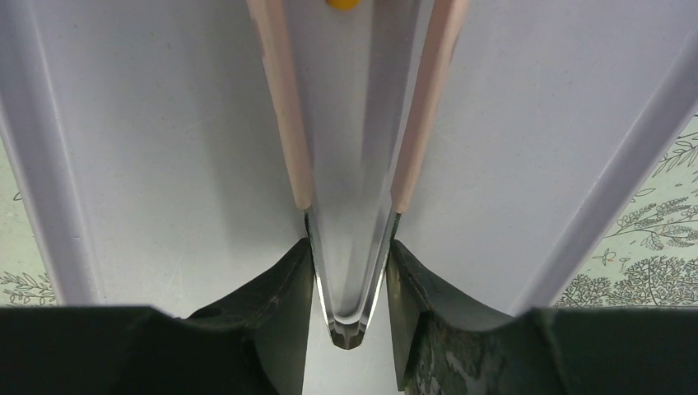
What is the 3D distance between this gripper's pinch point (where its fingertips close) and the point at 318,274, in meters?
0.024

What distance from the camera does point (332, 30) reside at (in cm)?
10.8

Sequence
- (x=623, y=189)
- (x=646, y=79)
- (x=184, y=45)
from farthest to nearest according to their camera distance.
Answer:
(x=623, y=189) > (x=646, y=79) > (x=184, y=45)

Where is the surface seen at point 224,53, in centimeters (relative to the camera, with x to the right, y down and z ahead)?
(-3.9, -4.5, 10.8)

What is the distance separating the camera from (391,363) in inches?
8.33

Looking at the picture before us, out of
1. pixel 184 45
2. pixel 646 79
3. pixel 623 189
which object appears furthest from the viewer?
pixel 623 189

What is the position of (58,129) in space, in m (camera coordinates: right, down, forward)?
(-0.095, -0.023, 0.113)

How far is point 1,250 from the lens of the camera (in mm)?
138

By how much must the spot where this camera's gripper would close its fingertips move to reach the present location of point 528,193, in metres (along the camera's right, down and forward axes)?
(0.076, -0.022, 0.002)

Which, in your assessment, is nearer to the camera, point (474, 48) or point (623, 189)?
point (474, 48)

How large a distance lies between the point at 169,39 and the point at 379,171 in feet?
0.265

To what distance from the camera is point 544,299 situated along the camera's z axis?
184mm

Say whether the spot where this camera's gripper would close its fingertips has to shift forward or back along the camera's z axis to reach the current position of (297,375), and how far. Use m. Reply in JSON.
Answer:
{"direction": "back", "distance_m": 0.059}

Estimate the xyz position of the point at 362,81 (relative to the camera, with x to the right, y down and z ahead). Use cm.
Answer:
(0.3, -4.0, 11.7)

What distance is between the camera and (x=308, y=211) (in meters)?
0.141

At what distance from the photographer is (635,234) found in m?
0.180

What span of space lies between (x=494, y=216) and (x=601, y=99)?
59 mm

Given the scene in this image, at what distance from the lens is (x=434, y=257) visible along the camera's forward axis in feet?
0.545

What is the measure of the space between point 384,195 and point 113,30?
0.103m

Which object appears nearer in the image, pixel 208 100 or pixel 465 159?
pixel 208 100

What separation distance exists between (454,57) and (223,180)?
0.091m

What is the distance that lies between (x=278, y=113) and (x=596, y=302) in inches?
8.30

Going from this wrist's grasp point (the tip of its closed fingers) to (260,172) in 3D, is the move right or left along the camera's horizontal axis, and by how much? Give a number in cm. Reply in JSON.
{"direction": "left", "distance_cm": 3.3}

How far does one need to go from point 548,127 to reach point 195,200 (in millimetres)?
137

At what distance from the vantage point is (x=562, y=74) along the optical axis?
12.4 centimetres

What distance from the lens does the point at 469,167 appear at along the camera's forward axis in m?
0.141

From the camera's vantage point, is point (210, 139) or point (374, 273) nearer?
point (210, 139)
